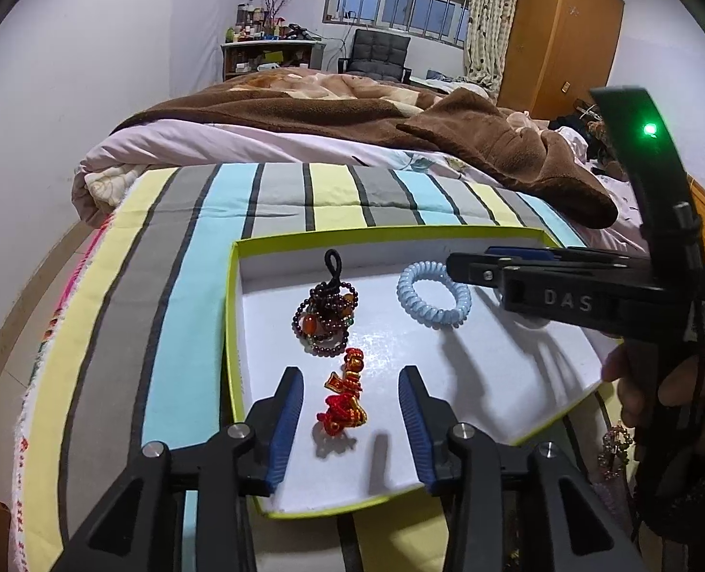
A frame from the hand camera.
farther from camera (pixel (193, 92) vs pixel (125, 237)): pixel (193, 92)
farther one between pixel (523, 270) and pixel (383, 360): pixel (383, 360)
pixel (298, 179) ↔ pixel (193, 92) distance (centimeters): 193.9
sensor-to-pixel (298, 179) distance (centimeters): 28.5
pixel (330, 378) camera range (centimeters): 14.7
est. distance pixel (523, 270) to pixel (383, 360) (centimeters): 9.2
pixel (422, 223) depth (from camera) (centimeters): 26.8
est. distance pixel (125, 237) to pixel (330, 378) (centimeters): 21.6
